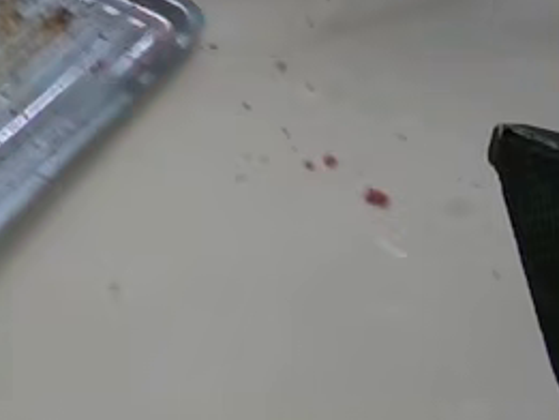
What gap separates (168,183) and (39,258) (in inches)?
2.27

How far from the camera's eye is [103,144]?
29.4 centimetres

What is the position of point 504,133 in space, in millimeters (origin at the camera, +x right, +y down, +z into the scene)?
(27, -10, 108)

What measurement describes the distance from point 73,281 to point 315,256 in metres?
0.084

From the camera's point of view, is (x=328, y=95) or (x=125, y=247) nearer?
(x=125, y=247)

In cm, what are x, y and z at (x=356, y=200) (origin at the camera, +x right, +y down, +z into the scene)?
(2.7, -0.4, 31.8)

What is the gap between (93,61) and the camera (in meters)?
0.319

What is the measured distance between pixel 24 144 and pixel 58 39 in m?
0.063

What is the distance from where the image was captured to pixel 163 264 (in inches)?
10.62

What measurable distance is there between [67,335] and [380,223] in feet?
0.408

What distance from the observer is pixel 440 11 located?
1.408ft

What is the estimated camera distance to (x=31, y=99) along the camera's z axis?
0.293 meters

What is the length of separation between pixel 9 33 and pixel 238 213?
0.115 meters

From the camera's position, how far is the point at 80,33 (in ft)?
1.074

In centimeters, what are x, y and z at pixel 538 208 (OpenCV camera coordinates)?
(2.8, 0.0, 9.9)

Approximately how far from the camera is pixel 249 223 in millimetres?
294

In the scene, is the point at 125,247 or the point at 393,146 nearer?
the point at 125,247

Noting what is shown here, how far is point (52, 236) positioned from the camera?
261mm

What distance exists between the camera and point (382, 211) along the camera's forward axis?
1.047 ft

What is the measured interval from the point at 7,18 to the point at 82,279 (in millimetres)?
126
